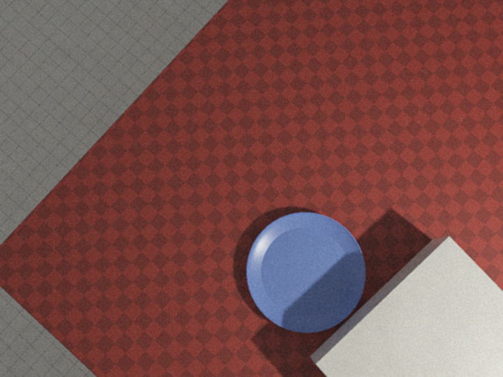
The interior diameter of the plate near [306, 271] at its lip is 0.16 m.
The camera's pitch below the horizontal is 80°.
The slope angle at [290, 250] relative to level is 0°.
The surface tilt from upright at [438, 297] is 90°.
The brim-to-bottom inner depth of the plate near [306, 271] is 0.01 m.
